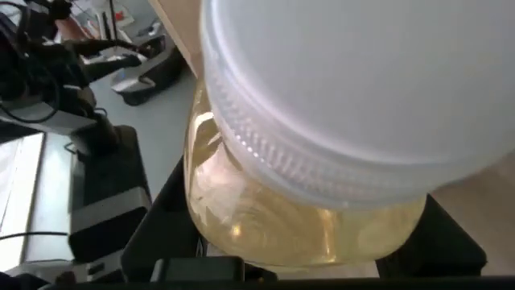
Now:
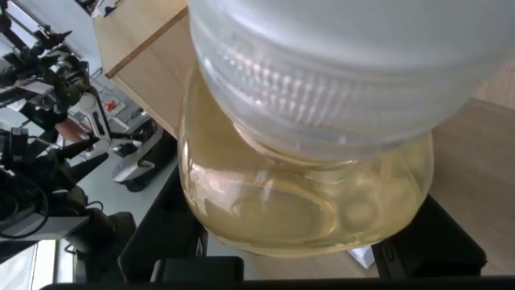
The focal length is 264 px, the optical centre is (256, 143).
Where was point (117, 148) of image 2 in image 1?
[121, 57]
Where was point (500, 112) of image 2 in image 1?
out of view
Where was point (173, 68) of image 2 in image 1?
out of view
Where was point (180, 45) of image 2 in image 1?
out of view
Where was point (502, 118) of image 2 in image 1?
out of view
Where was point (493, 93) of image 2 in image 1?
out of view
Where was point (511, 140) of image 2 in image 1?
out of view
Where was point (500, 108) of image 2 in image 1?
out of view
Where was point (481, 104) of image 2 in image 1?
out of view
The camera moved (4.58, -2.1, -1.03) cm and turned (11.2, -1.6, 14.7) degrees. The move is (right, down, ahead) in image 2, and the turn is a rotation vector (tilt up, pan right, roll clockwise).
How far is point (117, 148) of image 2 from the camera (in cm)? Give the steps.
In image 1: (121, 57)
Lens distortion: small
With the camera's turn undone = (121, 57) rotated by (-11.2, 1.6, -14.7) degrees = (124, 145)
Disparity in x = 124 − 117 = 7 px, too small to triangulate
Depth by eye ≈ 187.4 cm
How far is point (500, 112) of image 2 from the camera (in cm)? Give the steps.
In image 1: out of view, so can't triangulate
Depth by eye ≈ 43.0 cm
